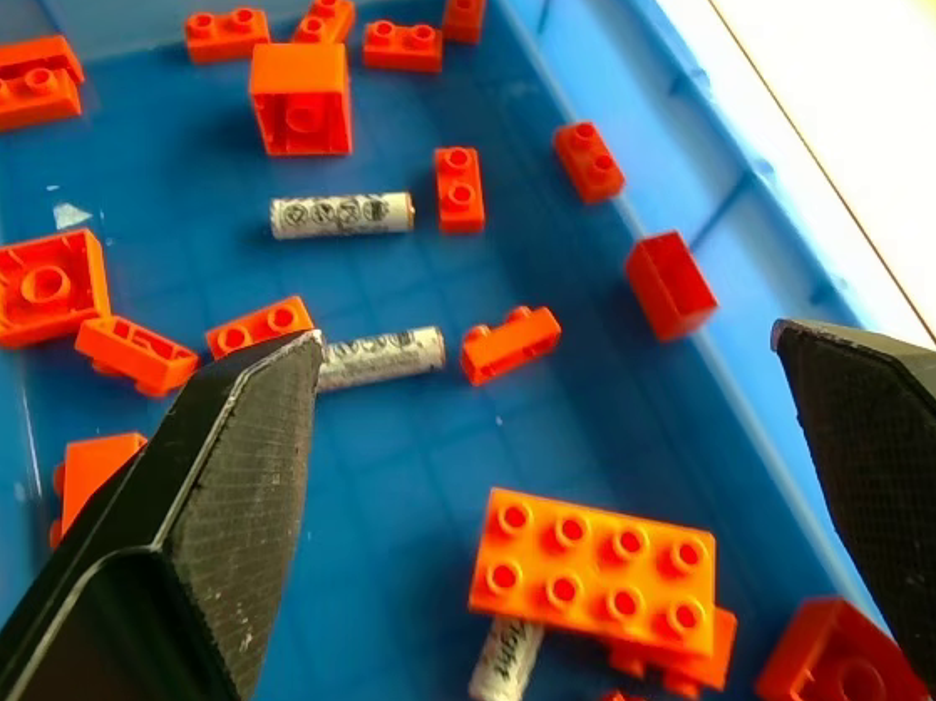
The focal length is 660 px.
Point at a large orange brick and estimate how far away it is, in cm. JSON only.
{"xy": [595, 564], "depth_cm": 16.3}
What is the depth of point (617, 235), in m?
0.24
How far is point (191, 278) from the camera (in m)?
0.22
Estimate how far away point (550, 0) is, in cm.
24.9
